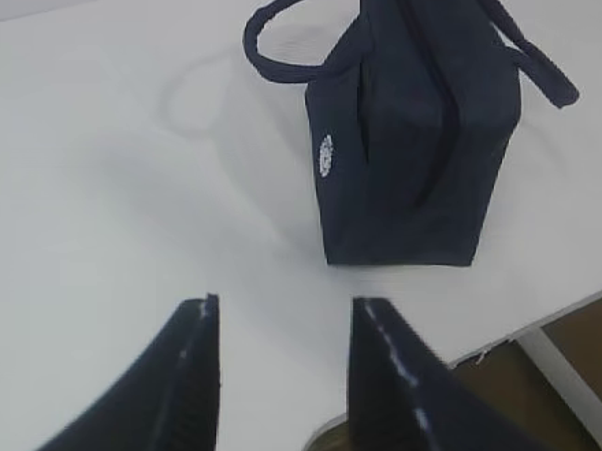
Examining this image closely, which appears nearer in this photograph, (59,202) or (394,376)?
(394,376)

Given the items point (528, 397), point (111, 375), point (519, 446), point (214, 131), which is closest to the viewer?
point (519, 446)

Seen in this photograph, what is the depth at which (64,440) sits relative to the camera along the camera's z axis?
0.251 feet

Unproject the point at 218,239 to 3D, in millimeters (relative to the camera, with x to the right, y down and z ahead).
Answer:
(-67, 12, 545)

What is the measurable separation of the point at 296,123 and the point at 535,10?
33.4 cm

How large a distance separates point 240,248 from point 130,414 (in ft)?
1.507

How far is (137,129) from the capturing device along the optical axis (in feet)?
2.034

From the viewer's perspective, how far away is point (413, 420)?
0.082 metres

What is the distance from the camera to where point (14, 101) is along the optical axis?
0.639 m

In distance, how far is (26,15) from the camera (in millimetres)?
732

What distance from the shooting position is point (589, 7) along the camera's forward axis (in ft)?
2.506

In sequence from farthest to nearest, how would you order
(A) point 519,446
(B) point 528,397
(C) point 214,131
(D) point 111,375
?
(B) point 528,397
(C) point 214,131
(D) point 111,375
(A) point 519,446

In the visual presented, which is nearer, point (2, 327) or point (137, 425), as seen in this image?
point (137, 425)

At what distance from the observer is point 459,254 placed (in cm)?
52.8

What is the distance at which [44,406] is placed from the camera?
45.7 centimetres

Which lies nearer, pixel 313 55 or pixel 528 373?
pixel 313 55

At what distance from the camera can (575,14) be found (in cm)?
75.6

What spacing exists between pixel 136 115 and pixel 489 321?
0.364 metres

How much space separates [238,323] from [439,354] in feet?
0.477

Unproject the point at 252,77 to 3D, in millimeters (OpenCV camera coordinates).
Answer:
(-49, -150, 671)

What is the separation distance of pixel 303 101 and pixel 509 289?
25.9 centimetres

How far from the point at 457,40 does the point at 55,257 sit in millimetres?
347

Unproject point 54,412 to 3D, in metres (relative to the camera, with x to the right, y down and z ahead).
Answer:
(-0.164, 0.123, 0.455)
